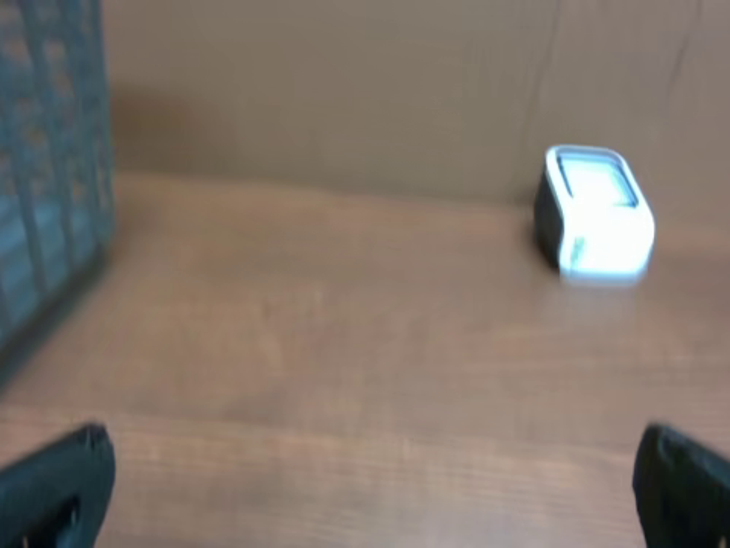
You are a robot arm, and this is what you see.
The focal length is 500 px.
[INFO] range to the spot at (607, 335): 41 centimetres
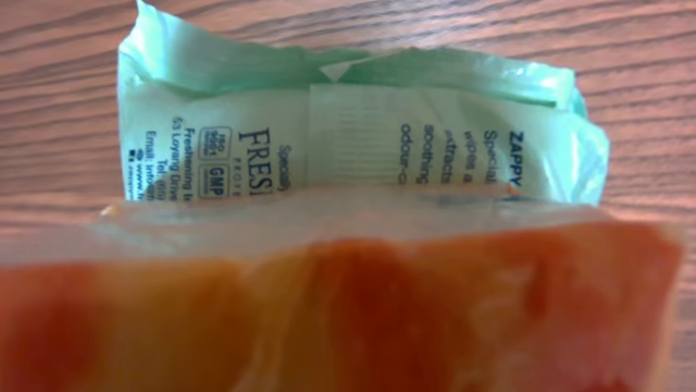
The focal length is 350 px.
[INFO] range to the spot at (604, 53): 15 centimetres
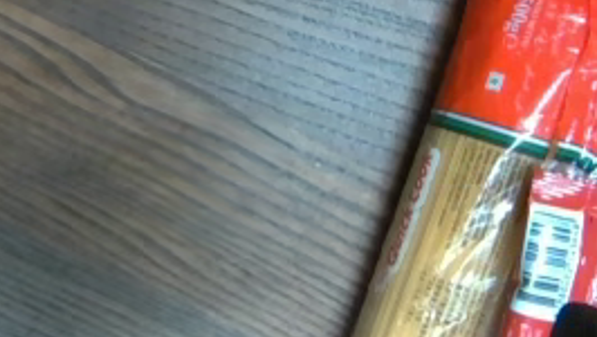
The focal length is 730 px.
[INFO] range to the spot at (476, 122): 24 centimetres
